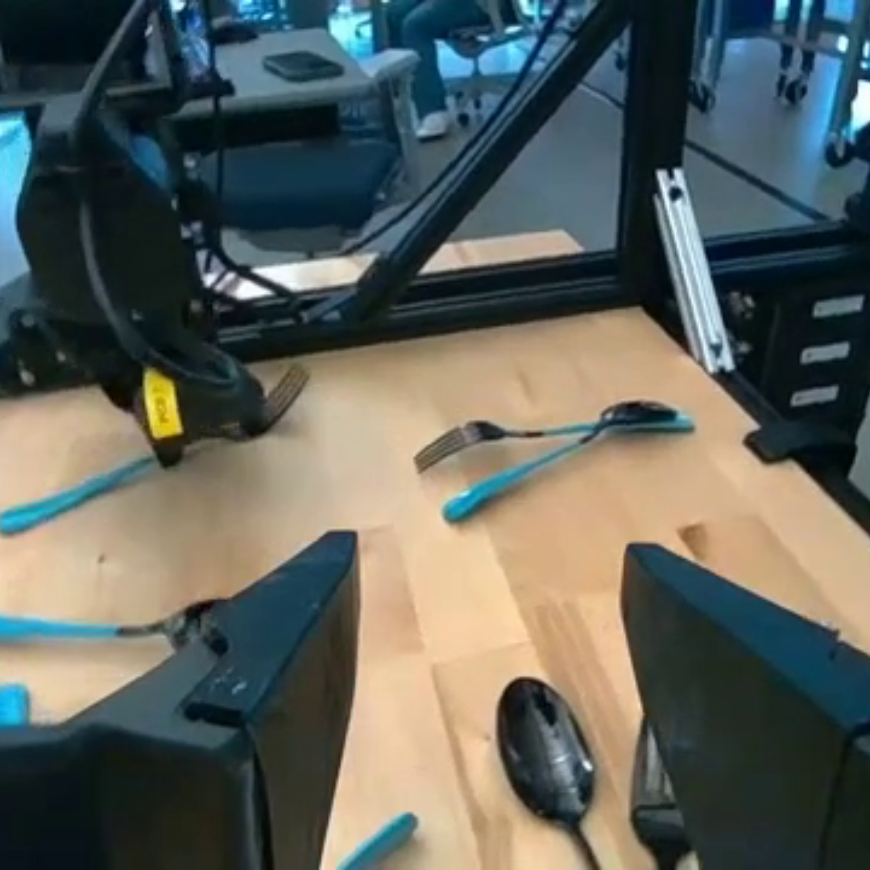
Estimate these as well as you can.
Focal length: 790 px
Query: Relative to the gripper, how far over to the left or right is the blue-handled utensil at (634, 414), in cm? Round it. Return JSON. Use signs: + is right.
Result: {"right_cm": 11}
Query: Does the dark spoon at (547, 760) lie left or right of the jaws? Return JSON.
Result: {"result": "right"}
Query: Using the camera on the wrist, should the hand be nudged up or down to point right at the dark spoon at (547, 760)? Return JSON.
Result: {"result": "down"}
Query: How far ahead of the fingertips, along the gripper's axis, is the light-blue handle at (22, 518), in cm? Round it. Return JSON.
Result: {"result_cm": 30}
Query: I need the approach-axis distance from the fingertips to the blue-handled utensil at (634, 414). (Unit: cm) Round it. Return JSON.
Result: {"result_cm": 36}
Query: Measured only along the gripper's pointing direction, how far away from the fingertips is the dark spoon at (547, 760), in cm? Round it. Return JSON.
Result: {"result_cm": 13}
